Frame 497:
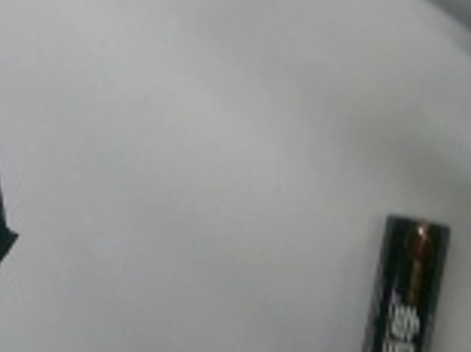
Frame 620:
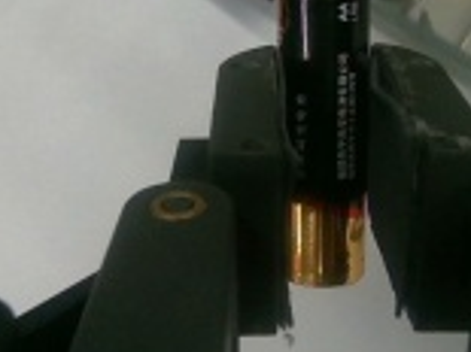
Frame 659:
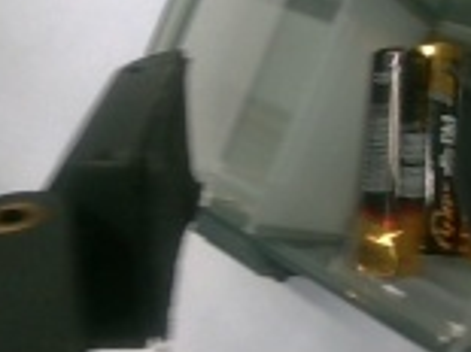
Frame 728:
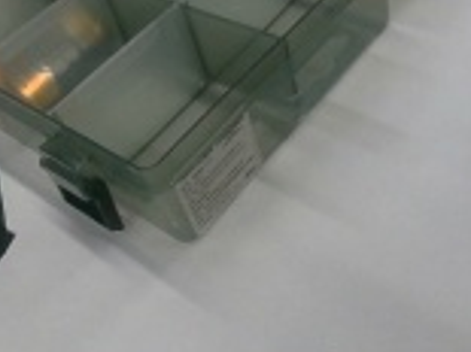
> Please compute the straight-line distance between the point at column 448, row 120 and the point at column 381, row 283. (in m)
0.069
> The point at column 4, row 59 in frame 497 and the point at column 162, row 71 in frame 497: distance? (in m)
0.044
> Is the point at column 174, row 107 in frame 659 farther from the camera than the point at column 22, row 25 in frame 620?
No
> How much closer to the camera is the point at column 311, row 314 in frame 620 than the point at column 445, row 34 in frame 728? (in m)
0.092
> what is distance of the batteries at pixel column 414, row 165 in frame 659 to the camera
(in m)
0.146
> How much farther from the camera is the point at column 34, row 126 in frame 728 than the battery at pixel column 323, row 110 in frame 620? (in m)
0.129
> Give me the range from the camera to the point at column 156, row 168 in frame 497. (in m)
0.163
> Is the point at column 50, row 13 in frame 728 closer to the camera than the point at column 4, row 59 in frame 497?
No
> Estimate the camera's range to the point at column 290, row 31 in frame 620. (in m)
0.091
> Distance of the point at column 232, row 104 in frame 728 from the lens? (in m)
0.204
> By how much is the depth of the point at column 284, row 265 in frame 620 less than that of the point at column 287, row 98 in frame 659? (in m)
0.105
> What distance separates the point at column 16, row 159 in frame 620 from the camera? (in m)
0.201
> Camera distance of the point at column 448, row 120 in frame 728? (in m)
0.228
